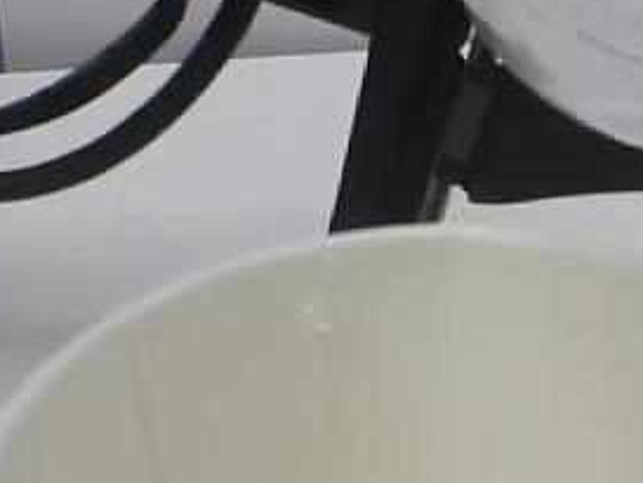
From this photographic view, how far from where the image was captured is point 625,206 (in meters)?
0.491

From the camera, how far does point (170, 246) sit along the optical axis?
0.465 meters

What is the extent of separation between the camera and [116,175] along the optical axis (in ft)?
1.785

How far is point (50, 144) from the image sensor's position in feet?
1.883

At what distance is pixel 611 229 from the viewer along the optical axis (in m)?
0.468

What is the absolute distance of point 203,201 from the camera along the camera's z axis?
51.1 centimetres
